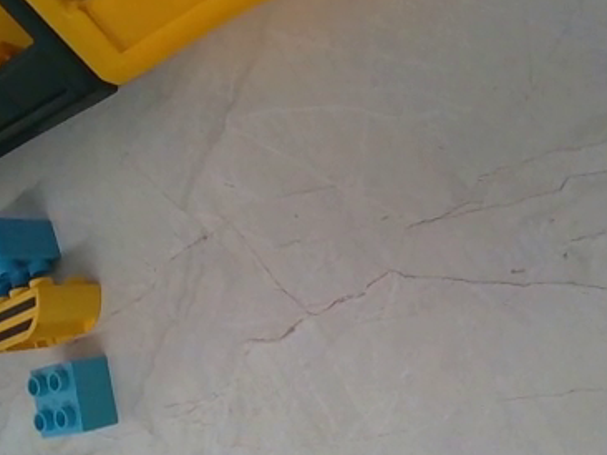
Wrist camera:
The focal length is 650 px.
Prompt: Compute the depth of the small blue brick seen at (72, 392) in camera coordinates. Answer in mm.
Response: 281 mm

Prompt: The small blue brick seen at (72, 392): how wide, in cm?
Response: 3.6 cm

